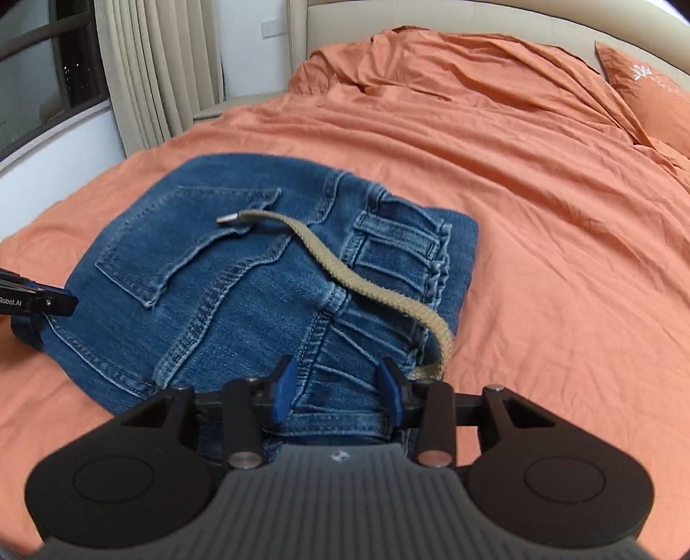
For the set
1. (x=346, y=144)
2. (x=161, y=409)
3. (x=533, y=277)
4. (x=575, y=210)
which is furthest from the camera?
(x=346, y=144)

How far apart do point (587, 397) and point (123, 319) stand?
25.6 centimetres

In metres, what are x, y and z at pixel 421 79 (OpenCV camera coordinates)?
(0.185, -0.482, 0.609)

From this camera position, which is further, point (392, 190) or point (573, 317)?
point (392, 190)

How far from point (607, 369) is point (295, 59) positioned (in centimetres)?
135.3

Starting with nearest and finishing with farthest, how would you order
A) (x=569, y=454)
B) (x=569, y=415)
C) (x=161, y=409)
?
(x=569, y=454)
(x=161, y=409)
(x=569, y=415)

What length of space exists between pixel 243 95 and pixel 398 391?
171.8 cm

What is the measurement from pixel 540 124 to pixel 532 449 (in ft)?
2.124

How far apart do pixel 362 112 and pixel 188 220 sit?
0.376 metres

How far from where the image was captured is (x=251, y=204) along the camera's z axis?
21.8 cm

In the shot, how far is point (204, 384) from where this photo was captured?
12.5cm

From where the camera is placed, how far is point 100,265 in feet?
0.599

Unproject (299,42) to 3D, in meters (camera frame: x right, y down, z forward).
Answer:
(-0.164, -0.973, 0.983)

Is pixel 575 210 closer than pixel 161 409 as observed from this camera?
No

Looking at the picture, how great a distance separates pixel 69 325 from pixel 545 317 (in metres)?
0.305

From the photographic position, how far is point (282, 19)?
1037mm

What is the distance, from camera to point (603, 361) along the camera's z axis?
0.142 metres

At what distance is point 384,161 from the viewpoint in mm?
336

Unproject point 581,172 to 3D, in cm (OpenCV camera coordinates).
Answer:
(30.4, -14.8, 30.4)

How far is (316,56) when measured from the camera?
81.0cm

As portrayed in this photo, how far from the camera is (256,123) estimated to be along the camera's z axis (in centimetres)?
47.5

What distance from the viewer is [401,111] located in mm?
501

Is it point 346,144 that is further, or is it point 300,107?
point 300,107
